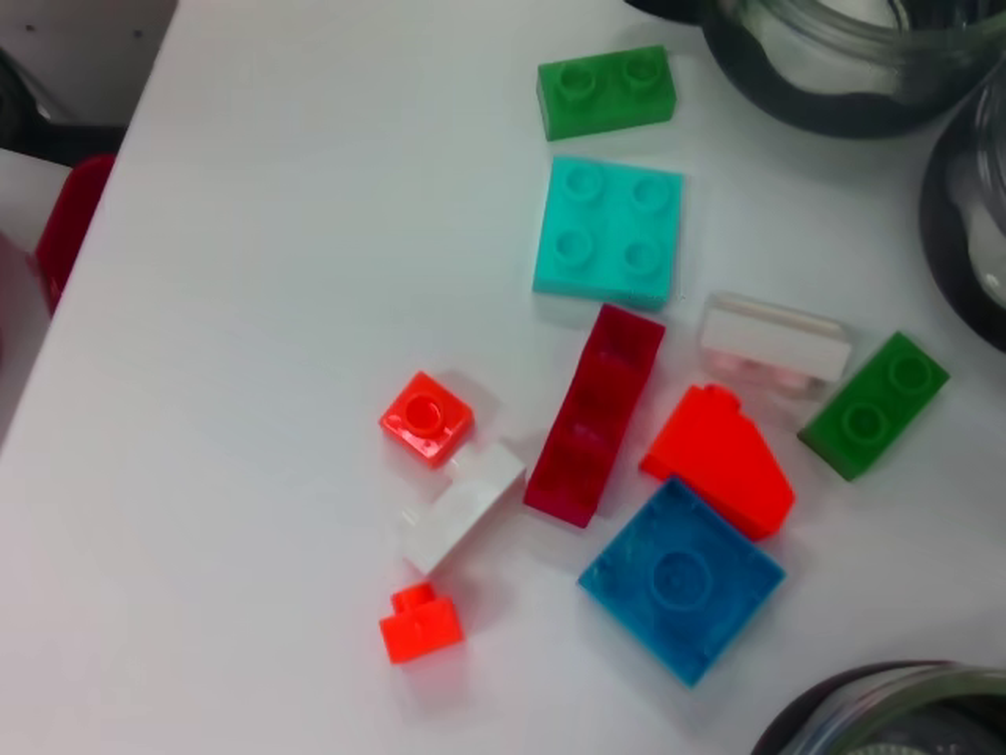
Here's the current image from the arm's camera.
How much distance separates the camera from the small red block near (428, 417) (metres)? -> 0.212
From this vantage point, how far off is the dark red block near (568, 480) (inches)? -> 8.1
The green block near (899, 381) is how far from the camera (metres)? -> 0.216
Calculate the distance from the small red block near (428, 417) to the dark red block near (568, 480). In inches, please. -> 1.3
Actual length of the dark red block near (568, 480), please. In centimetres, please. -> 5.0
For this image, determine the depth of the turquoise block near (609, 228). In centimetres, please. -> 22.3
